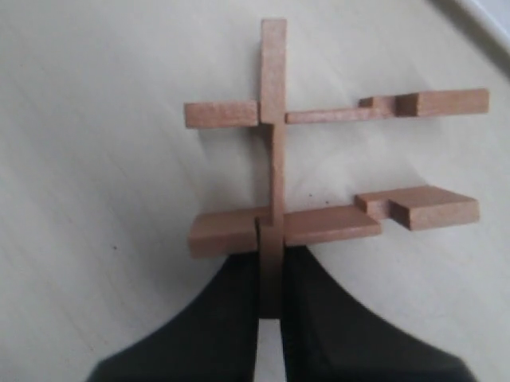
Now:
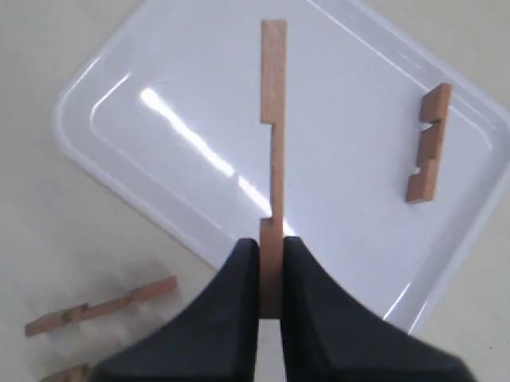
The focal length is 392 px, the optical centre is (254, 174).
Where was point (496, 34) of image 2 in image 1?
out of view
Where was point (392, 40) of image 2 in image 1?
out of view
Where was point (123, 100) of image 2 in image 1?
out of view
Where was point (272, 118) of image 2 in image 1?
moved
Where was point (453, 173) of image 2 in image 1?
out of view
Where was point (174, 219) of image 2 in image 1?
out of view
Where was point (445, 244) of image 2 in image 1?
out of view
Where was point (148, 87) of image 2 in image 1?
out of view
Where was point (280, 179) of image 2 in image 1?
moved
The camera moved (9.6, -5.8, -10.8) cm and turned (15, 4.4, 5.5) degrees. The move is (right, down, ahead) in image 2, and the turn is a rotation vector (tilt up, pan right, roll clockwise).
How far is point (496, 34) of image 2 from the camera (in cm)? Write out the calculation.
In image 1: out of view, so can't triangulate
Depth ≈ 30.3 cm
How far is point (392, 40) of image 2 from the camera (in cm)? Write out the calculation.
In image 1: out of view, so can't triangulate
Depth ≈ 28.4 cm
